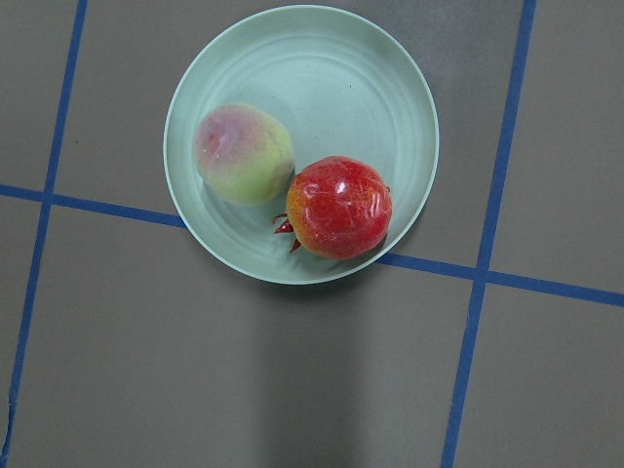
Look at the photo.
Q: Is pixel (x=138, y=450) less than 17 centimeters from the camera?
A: No.
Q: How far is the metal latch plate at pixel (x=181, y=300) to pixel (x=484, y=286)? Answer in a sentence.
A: The camera can't see the metal latch plate from here.
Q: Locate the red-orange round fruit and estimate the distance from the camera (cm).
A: (x=339, y=206), 31.3 centimeters
